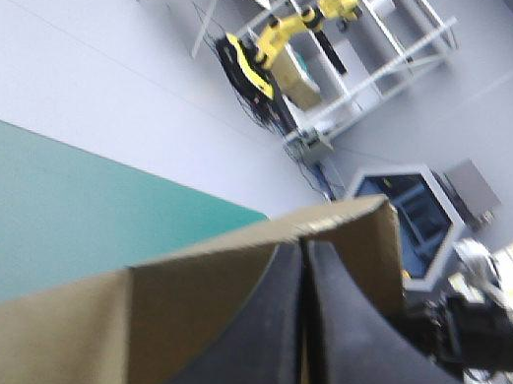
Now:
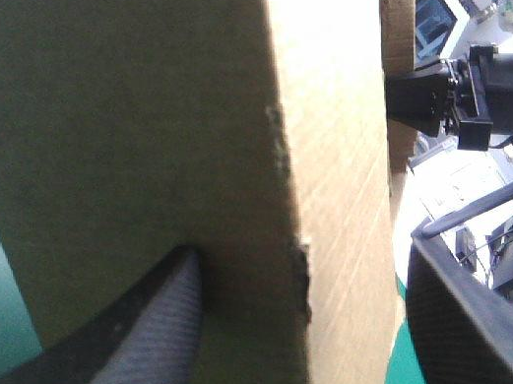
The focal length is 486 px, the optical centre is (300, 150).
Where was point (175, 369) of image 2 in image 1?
on the gripper
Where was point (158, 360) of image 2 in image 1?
on the gripper
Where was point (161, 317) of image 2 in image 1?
on the gripper
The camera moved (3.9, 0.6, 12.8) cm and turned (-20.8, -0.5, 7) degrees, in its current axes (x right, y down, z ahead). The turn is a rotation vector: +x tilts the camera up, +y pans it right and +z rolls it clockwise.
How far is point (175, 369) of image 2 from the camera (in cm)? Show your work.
Match in image 1: it moves with the camera, so can't triangulate
Depth by eye: about 9.7 cm
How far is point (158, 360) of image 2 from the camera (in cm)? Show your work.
Match in image 1: it moves with the camera, so can't triangulate
Depth by eye: about 8.7 cm
